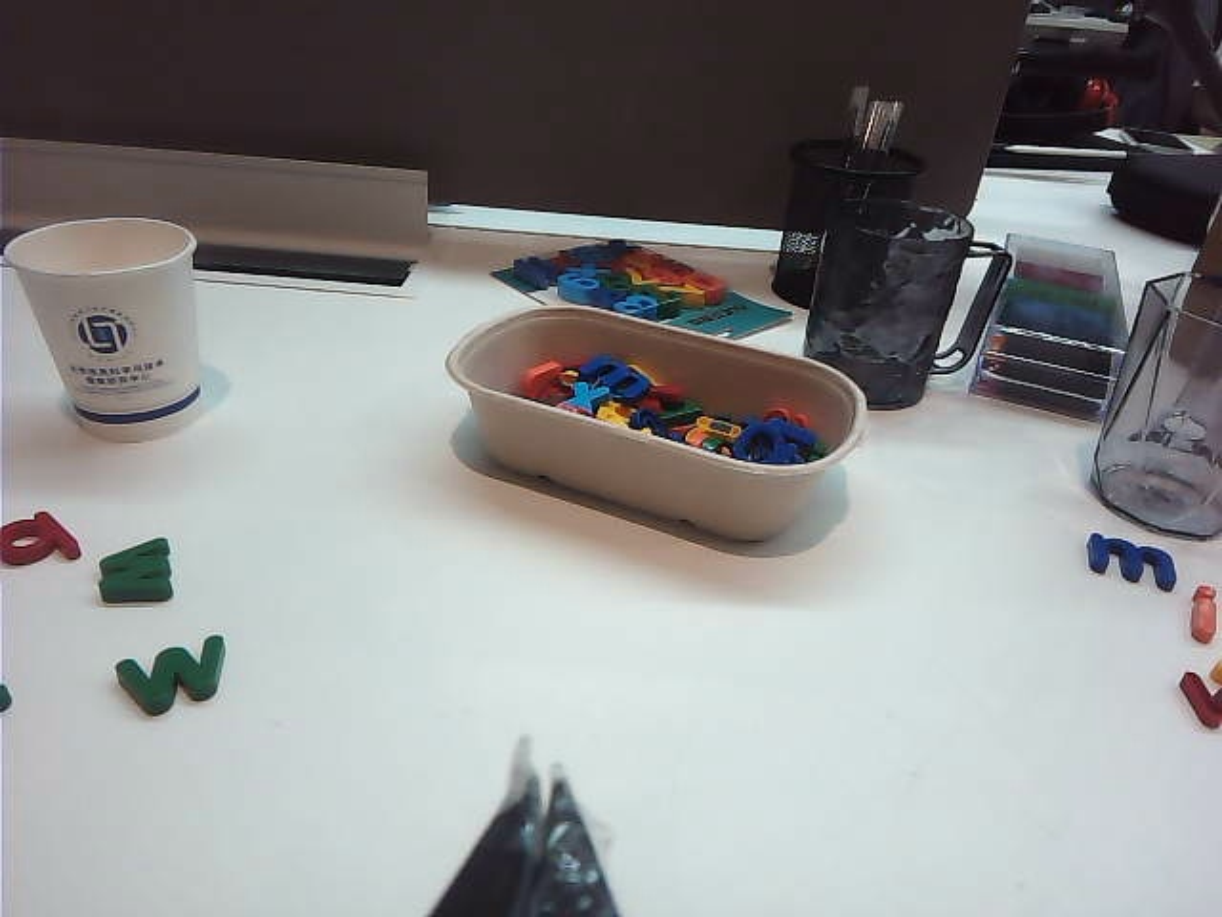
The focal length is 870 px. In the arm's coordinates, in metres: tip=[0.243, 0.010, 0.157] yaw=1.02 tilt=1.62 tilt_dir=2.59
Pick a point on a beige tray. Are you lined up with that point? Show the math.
Beige tray: pixel (648, 470)
Spot straight below the gripper: below the image
Error right in the image ≈ 0.022 m
Error up in the image ≈ 0.246 m
Image right, in the arm's axes = (cos(yaw), sin(yaw)) = (cos(1.02), sin(1.02)) = (0.523, 0.852)
Image up, in the arm's axes = (-sin(yaw), cos(yaw)) = (-0.852, 0.523)
Move = error right × image right + error up × image up = 0.022 × (0.523, 0.852) + 0.246 × (-0.852, 0.523) = (-0.198, 0.147) m
New position = tip + move = (0.243, 0.010) + (-0.198, 0.147) = (0.045, 0.157) m
Distance to move = √((-0.198)² + 0.147²) = 0.247 m
Lined up (within 0.02 m)? 0.247 ≥ 0.02, so no
